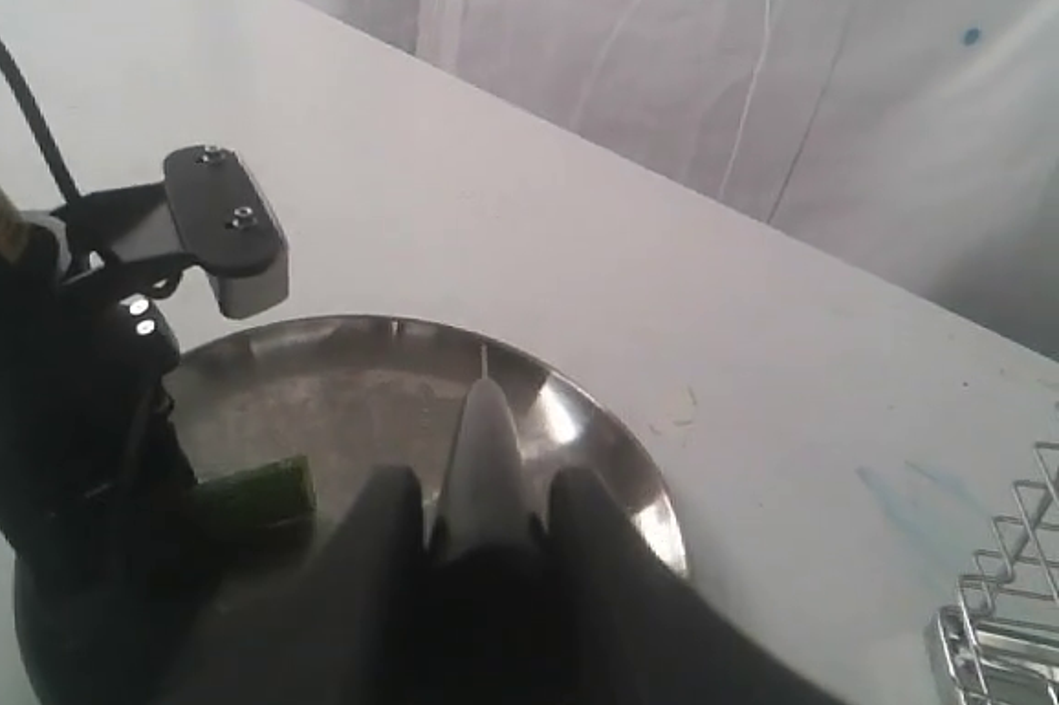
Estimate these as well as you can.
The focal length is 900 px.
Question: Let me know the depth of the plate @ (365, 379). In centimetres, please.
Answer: That's 44 cm.

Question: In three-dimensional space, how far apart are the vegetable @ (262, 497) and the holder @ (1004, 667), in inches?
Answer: My estimate is 13 in.

